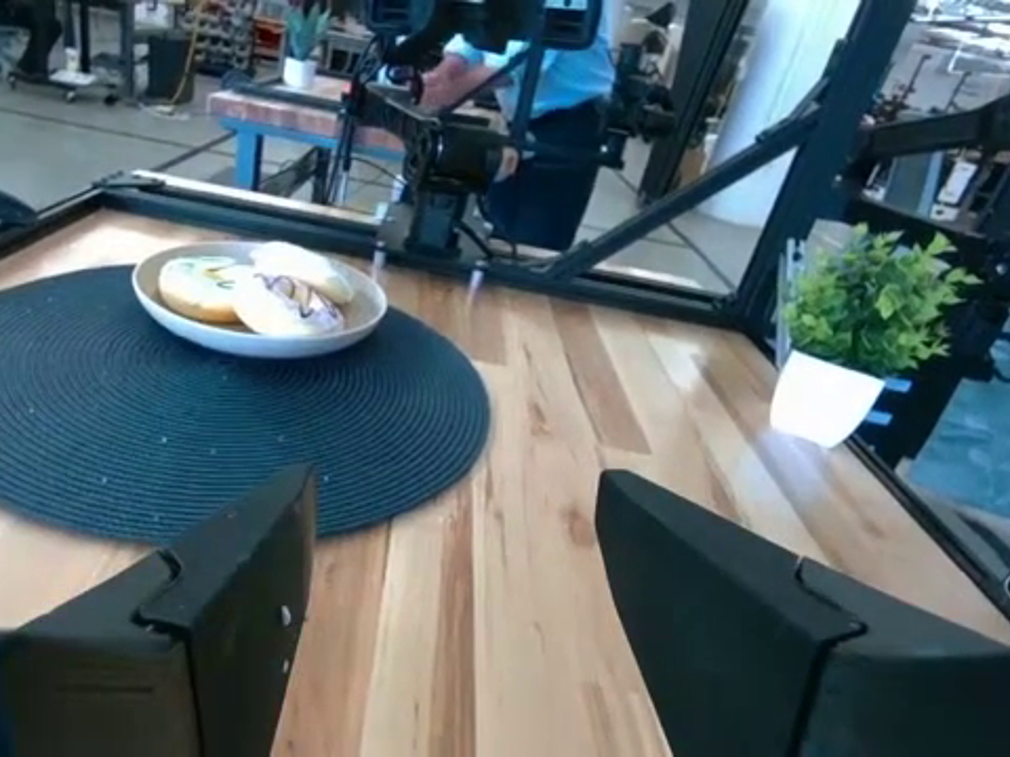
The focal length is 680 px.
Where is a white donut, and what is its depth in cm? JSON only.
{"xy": [280, 259], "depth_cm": 55.3}
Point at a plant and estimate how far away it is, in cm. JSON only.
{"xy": [874, 291], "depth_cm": 50.5}
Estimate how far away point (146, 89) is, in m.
5.495
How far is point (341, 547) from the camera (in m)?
0.350
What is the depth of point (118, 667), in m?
0.044
